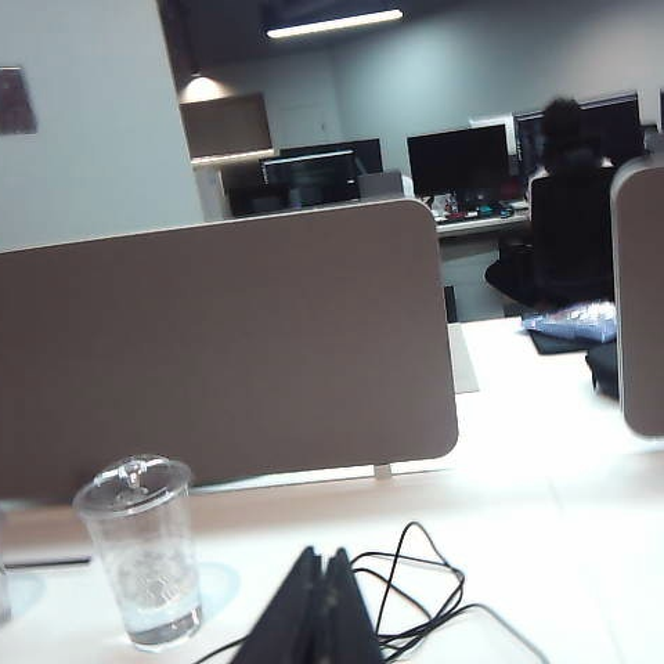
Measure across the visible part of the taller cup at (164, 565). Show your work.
Physical span ≈ 16.6 cm
Endpoints: (120, 461), (193, 633)
Span in the image = √((193 - 120)² + (633 - 461)²) = 187 px
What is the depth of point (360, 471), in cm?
82.6
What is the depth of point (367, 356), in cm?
74.7
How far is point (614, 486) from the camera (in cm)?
71.5
